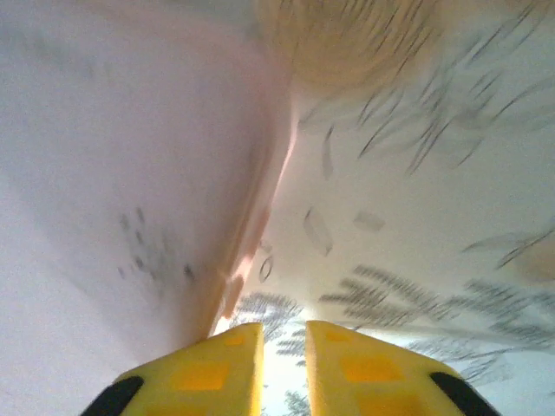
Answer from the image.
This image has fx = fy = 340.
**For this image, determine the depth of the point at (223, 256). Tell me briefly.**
The distance between the lens and the point at (223, 256) is 10.1 cm.

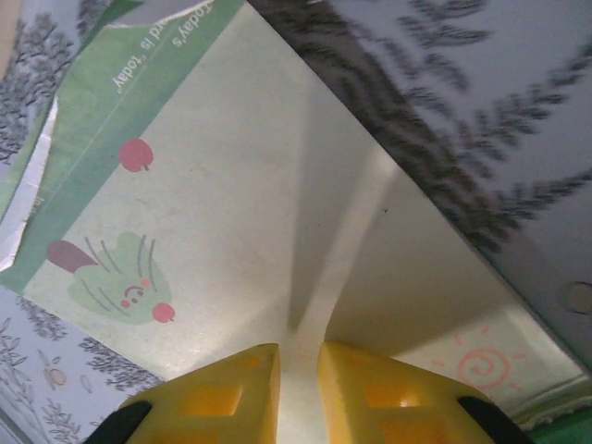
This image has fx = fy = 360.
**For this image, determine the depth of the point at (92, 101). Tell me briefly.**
The distance between the lens and the point at (92, 101) is 10.0 cm.

